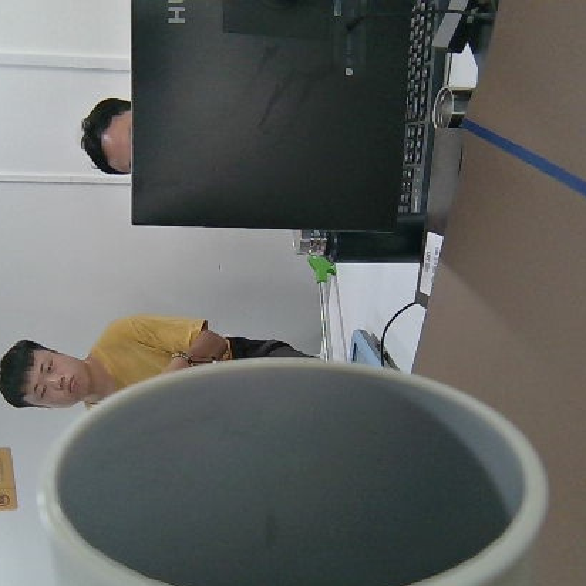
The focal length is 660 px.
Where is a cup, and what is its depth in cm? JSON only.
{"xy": [265, 519], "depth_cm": 15.2}
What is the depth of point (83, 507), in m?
0.12
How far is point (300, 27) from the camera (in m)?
0.73
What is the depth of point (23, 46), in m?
2.34
